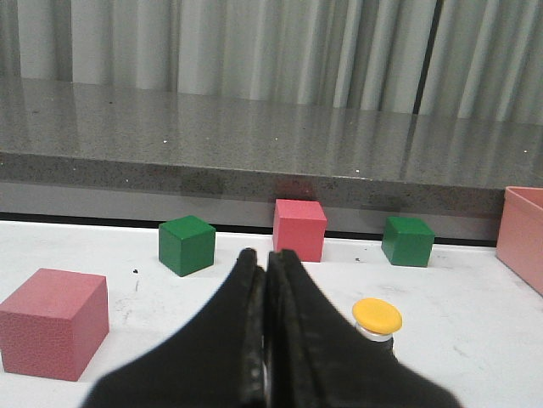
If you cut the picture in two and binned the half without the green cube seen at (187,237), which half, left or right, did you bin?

Right.

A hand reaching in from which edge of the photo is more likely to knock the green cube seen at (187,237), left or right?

Left.

